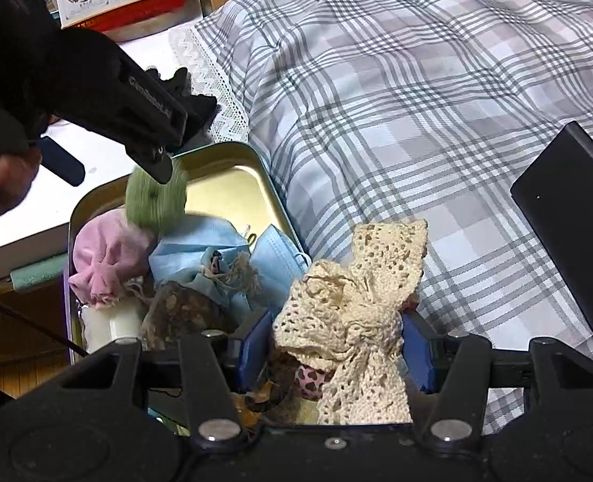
Seen from the camera, the surface at x=523, y=91 lies at a depth of 13.1 in.
The estimated depth of the surface at x=399, y=140 from the camera is 12.0 in.
The depth of the surface at x=409, y=39 is 15.0 in.
The depth of the surface at x=275, y=380 is 5.1 in.
